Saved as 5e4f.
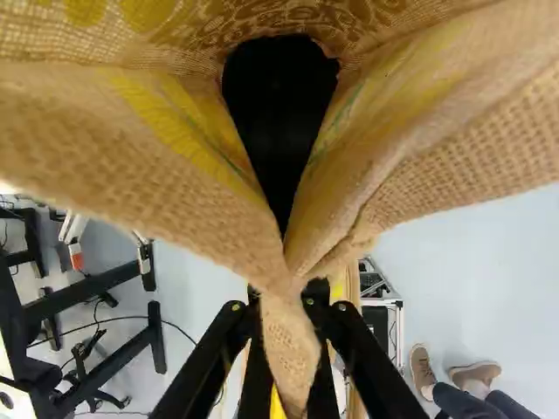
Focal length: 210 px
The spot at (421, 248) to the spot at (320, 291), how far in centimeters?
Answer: 130.6
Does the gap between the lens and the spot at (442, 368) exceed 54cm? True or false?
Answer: True.
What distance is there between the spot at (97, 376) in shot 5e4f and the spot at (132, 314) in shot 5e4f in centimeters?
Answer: 49.0
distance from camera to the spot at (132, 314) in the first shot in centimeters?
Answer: 161.1
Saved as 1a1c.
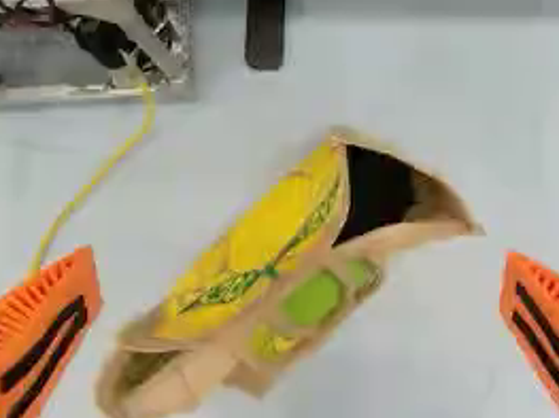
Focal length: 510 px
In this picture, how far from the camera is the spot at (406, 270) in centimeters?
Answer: 86.7
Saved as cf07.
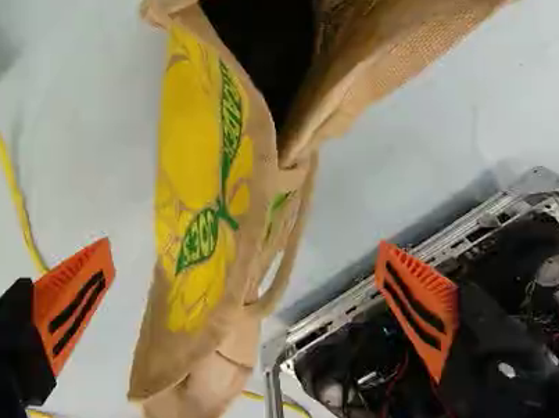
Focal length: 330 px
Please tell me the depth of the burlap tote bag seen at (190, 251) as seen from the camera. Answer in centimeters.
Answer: 40.7
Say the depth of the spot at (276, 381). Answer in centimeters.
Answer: 59.5
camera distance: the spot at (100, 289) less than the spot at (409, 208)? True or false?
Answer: True.
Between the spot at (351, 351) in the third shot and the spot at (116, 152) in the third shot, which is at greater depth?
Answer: spot at (351, 351) in the third shot
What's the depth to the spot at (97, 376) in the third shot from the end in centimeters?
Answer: 116.2
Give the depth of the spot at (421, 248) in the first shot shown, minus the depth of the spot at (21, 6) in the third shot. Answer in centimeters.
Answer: 80.9
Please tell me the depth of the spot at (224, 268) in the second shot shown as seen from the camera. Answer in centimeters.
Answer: 76.6
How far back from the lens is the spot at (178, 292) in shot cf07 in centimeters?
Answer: 40.7
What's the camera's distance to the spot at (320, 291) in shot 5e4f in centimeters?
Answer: 13.9
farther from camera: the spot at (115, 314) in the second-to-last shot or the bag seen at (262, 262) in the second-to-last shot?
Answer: spot at (115, 314) in the second-to-last shot
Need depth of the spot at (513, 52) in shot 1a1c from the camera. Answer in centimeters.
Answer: 88.0
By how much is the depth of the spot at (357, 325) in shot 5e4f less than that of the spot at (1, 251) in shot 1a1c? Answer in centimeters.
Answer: 81.3
